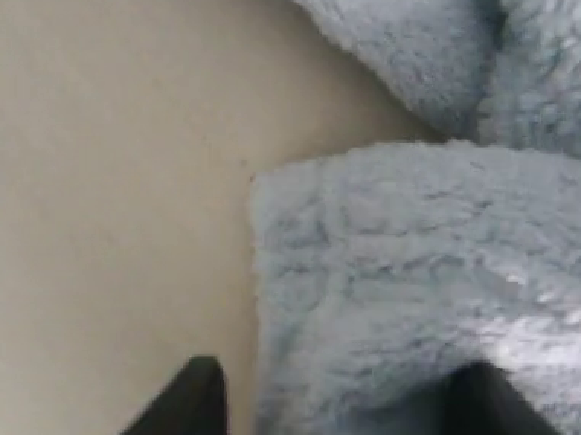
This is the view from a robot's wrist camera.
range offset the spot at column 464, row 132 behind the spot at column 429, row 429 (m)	0.022
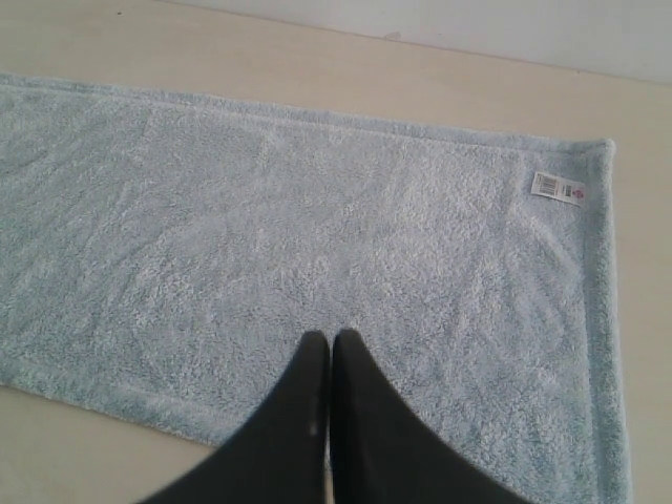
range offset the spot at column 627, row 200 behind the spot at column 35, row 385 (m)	0.067
